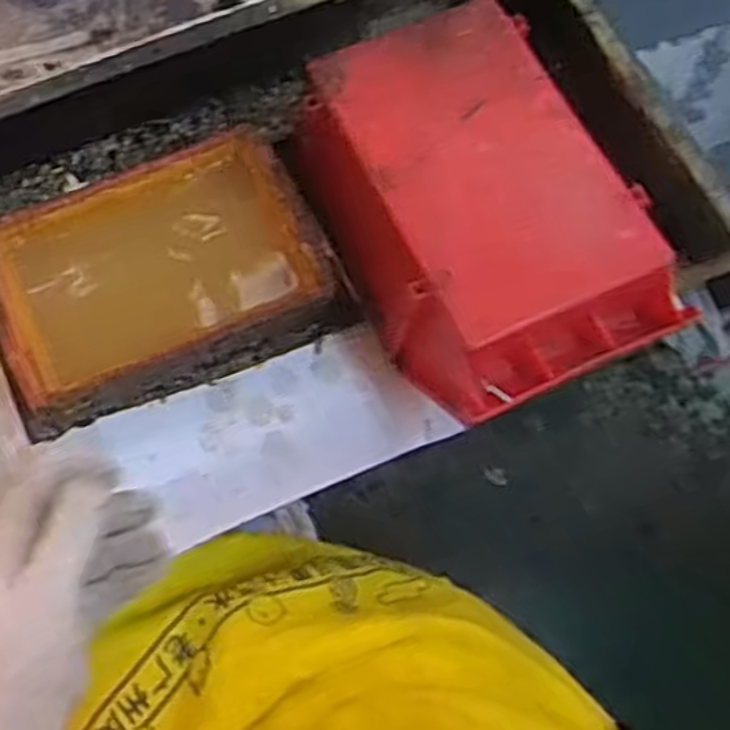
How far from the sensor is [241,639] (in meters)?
0.574

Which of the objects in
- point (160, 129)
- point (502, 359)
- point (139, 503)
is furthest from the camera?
point (160, 129)

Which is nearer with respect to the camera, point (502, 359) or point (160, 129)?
point (502, 359)

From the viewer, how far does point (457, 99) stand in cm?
58.1

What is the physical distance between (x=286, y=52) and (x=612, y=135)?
25.2 centimetres

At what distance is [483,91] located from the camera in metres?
0.587

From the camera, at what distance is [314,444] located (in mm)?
621

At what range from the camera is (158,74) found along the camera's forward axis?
0.654 metres

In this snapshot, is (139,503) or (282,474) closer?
(139,503)

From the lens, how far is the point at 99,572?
0.482 meters

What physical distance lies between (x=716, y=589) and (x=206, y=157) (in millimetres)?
1351

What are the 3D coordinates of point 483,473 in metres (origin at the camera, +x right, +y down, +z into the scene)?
(0.180, 0.166, 1.573)

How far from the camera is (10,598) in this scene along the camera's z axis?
0.420 metres

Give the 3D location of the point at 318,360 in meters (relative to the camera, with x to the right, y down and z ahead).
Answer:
(-0.034, -0.004, 0.640)

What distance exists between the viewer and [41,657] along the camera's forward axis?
16.17 inches

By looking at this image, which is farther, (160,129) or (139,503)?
(160,129)

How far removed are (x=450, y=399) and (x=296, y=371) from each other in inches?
4.45

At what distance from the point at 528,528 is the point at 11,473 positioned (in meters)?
1.116

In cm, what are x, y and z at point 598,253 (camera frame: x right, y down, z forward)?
(13.5, -6.8, 57.4)

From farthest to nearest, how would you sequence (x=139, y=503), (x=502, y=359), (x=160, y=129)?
1. (x=160, y=129)
2. (x=502, y=359)
3. (x=139, y=503)

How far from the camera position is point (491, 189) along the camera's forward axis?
1.903ft

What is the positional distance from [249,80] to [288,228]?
0.156 m

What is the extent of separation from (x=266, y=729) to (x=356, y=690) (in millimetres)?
54
